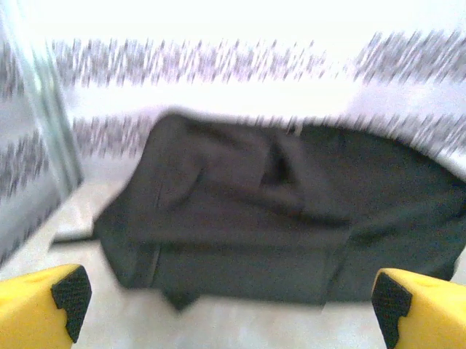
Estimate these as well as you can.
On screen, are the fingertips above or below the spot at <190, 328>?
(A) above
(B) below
A
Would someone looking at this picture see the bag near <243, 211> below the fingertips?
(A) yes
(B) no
B
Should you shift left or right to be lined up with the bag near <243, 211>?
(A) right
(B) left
A
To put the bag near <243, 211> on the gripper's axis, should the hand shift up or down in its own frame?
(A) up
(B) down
B
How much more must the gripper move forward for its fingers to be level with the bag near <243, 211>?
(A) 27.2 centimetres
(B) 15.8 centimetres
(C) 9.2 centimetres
B
